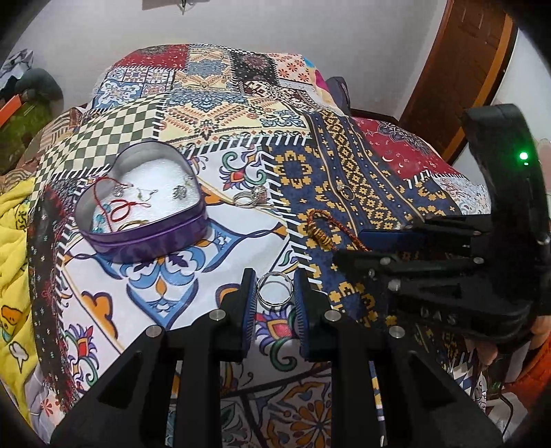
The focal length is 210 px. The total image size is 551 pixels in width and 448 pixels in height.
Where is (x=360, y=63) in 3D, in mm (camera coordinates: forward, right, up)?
(1252, 676, 1283)

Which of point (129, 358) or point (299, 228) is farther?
point (299, 228)

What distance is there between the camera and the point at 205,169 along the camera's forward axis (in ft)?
0.62

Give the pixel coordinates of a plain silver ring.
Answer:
[276,292]

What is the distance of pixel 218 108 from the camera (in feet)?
0.70

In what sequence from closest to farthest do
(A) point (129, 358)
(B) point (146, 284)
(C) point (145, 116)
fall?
1. (A) point (129, 358)
2. (B) point (146, 284)
3. (C) point (145, 116)

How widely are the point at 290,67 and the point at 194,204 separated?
0.68 metres

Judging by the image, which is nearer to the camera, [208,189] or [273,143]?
[208,189]

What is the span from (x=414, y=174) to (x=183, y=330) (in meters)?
0.26

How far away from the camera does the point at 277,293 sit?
0.434 feet

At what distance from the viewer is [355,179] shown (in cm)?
22.8

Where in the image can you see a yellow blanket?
(14, 214)

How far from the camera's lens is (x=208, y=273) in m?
0.13

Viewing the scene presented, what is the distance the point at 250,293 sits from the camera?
95mm

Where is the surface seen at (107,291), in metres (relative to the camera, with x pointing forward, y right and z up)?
(0.097, -0.108, -0.044)

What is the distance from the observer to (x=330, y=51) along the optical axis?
1.14 m

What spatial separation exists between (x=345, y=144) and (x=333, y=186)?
0.219ft

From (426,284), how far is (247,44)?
1.51m

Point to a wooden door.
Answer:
(465, 62)

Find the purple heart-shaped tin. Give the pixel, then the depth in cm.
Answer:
(145,203), 12.8 cm

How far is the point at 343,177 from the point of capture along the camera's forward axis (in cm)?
22.4
